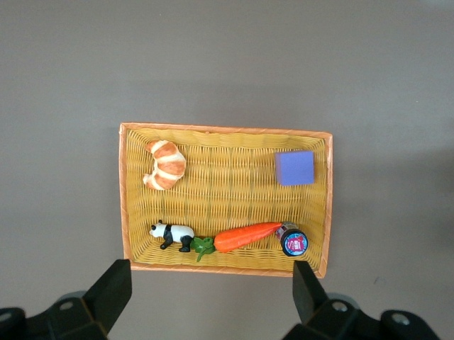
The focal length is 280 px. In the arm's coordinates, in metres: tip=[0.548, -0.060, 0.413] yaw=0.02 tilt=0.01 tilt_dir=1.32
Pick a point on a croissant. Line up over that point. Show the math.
Croissant: at (169, 168)
Where the gripper would land: (224, 188)
Offset right in the picture ≈ -0.101 m
Offset up in the picture ≈ 0.046 m
Picture right, in the arm's axes = (cos(yaw), sin(yaw)) = (cos(0.02), sin(0.02)) = (1.000, 0.020)
Picture up, in the arm's axes = (-sin(yaw), cos(yaw)) = (-0.020, 1.000)
Move = offset right · picture right + offset up · picture up = -0.101 · (1.000, 0.020) + 0.046 · (-0.020, 1.000) = (-0.102, 0.044) m
Goal = tip + move = (0.548, -0.060) + (-0.102, 0.044) = (0.446, -0.016) m
Distance to move = √((-0.102)² + 0.044²) = 0.111 m
Lined up to begin with (within 0.02 m)? 0.111 ≥ 0.02, so no
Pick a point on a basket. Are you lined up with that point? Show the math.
Basket: at (229, 189)
Where the gripper would land: (224, 188)
Offset right in the picture ≈ 0.012 m
Offset up in the picture ≈ -0.002 m
Picture right, in the arm's axes = (cos(yaw), sin(yaw)) = (cos(0.02), sin(0.02)) = (1.000, 0.020)
Picture up, in the arm's axes = (-sin(yaw), cos(yaw)) = (-0.020, 1.000)
Move = offset right · picture right + offset up · picture up = 0.012 · (1.000, 0.020) + (-0.002) · (-0.020, 1.000) = (0.012, -0.002) m
Goal = tip + move = (0.548, -0.060) + (0.012, -0.002) = (0.560, -0.062) m
Distance to move = √(0.012² + (-0.002)²) = 0.012 m
Lined up (within 0.02 m)? 0.012 < 0.02, so yes
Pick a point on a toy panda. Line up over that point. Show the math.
Toy panda: at (181, 234)
Where the gripper would land: (224, 188)
Offset right in the picture ≈ -0.086 m
Offset up in the picture ≈ -0.088 m
Picture right, in the arm's axes = (cos(yaw), sin(yaw)) = (cos(0.02), sin(0.02)) = (1.000, 0.020)
Picture up, in the arm's axes = (-sin(yaw), cos(yaw)) = (-0.020, 1.000)
Move = offset right · picture right + offset up · picture up = -0.086 · (1.000, 0.020) + (-0.088) · (-0.020, 1.000) = (-0.084, -0.090) m
Goal = tip + move = (0.548, -0.060) + (-0.084, -0.090) = (0.464, -0.150) m
Distance to move = √((-0.084)² + (-0.090)²) = 0.123 m
Lined up to begin with (within 0.02 m)? 0.123 ≥ 0.02, so no
